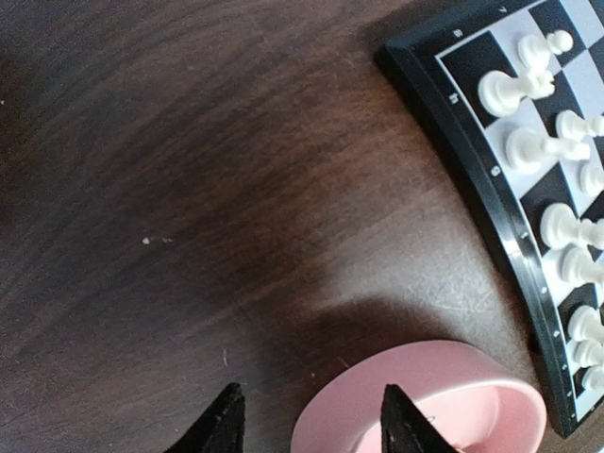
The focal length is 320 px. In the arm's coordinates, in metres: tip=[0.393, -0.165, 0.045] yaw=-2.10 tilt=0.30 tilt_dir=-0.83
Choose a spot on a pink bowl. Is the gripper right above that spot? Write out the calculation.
Pink bowl: at (485, 411)
Where the gripper would land: (306, 348)
Error right in the picture ≈ 0.096 m
Error up in the picture ≈ -0.046 m
Picture right, in the arm's axes = (cos(yaw), sin(yaw)) = (cos(-2.10), sin(-2.10)) = (-0.505, -0.863)
Picture up, in the arm's axes = (-sin(yaw), cos(yaw)) = (0.863, -0.505)
Move = error right * picture right + error up * picture up = 0.096 * (-0.505, -0.863) + (-0.046) * (0.863, -0.505) = (-0.088, -0.060) m
New position = tip + move = (0.393, -0.165) + (-0.088, -0.060) = (0.305, -0.225) m
Distance to move = sqrt((-0.088)^2 + (-0.060)^2) = 0.107 m
Lined up (within 0.02 m)? 0.107 >= 0.02, so no
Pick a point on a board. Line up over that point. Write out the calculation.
Board: at (439, 60)
Where the gripper would land: (306, 348)
Error right in the picture ≈ 0.046 m
Error up in the picture ≈ 0.115 m
Picture right, in the arm's axes = (cos(yaw), sin(yaw)) = (cos(-2.10), sin(-2.10)) = (-0.505, -0.863)
Picture up, in the arm's axes = (-sin(yaw), cos(yaw)) = (0.863, -0.505)
Move = error right * picture right + error up * picture up = 0.046 * (-0.505, -0.863) + 0.115 * (0.863, -0.505) = (0.076, -0.098) m
New position = tip + move = (0.393, -0.165) + (0.076, -0.098) = (0.469, -0.263) m
Distance to move = sqrt(0.076^2 + (-0.098)^2) = 0.124 m
Lined up already (within 0.02 m)? 0.124 >= 0.02, so no
